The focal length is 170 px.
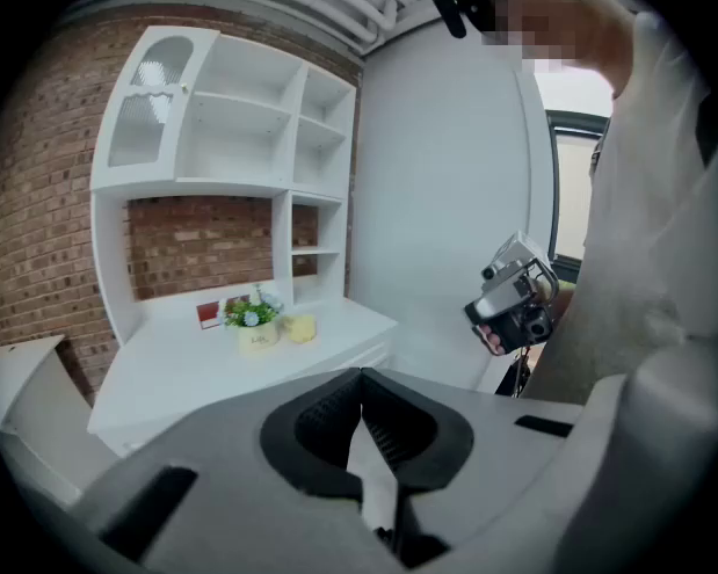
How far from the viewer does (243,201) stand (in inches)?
28.94

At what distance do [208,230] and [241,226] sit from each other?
0.551 ft

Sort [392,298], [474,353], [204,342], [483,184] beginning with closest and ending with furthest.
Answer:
[204,342] → [483,184] → [474,353] → [392,298]

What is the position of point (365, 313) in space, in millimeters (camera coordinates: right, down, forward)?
(31, 121, 784)

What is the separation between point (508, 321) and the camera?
182 mm

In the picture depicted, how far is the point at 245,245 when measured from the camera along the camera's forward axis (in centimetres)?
80.8

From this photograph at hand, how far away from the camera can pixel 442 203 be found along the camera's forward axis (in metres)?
0.734

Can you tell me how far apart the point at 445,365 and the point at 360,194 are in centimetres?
116.3

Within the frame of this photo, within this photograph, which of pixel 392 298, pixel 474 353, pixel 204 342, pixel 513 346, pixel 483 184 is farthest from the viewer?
pixel 392 298

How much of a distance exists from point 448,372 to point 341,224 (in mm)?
980

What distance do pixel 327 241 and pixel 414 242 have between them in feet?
1.527

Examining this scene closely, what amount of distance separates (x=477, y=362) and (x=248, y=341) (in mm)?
978

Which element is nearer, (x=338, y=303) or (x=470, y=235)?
(x=470, y=235)

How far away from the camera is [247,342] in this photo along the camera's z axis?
1.473ft

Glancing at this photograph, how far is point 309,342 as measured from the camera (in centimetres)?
54.2

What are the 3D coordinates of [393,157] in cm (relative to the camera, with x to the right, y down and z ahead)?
(19.7, -73.5, 84.1)

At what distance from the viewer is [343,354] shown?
52.9 centimetres

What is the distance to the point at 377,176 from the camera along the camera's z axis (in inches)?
37.13

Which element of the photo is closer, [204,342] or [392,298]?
[204,342]

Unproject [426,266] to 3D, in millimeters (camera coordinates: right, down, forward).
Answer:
(343, -106, 855)

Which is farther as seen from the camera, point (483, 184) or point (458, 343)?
point (458, 343)

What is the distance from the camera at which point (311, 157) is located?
0.831 m

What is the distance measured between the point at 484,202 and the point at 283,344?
94.9 cm
